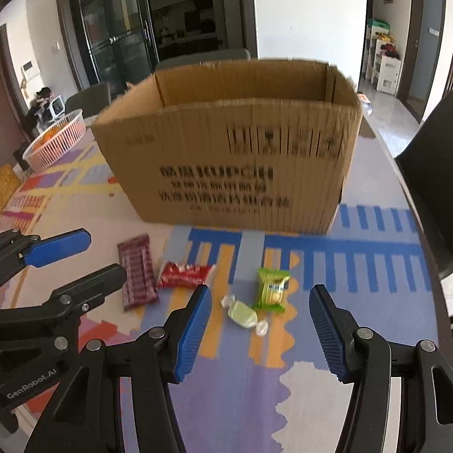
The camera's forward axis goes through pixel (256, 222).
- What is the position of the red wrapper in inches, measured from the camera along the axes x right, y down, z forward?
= [-2.9, 1.8, 8.1]
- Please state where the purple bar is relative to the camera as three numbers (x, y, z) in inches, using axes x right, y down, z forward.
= [-5.3, 1.9, 8.6]
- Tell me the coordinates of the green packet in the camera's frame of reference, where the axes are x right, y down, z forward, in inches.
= [0.4, 2.1, 7.8]
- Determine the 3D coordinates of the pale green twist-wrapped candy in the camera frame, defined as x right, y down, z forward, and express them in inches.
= [-0.5, 3.0, 7.4]
